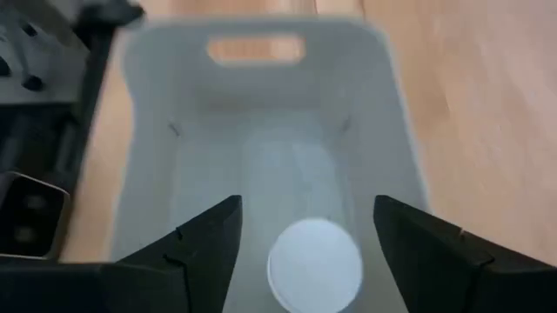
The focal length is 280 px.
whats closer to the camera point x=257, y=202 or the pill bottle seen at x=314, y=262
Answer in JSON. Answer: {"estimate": "pill bottle seen at x=314, y=262"}
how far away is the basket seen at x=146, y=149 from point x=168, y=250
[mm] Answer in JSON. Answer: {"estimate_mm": 121}
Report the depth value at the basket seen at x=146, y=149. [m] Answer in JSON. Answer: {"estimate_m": 0.167}
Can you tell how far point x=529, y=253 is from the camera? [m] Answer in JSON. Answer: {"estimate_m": 0.179}
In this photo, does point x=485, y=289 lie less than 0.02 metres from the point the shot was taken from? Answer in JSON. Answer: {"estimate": false}
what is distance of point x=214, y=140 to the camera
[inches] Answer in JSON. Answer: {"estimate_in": 8.2}
